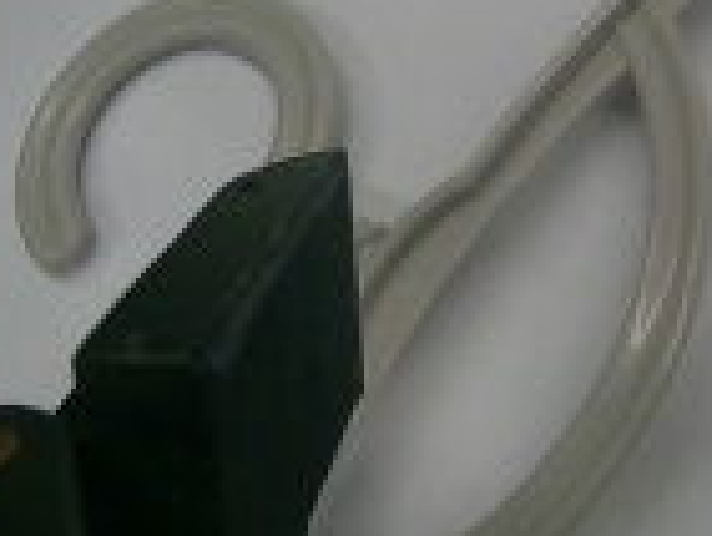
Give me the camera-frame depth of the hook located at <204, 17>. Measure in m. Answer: about 0.221m
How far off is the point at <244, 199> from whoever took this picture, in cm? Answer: about 9.5cm
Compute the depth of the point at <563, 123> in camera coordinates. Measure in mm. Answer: about 180mm
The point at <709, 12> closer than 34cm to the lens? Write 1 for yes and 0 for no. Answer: 1
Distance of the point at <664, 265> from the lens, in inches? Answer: about 6.4in
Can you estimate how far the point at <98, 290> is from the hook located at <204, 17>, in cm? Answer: about 5.5cm
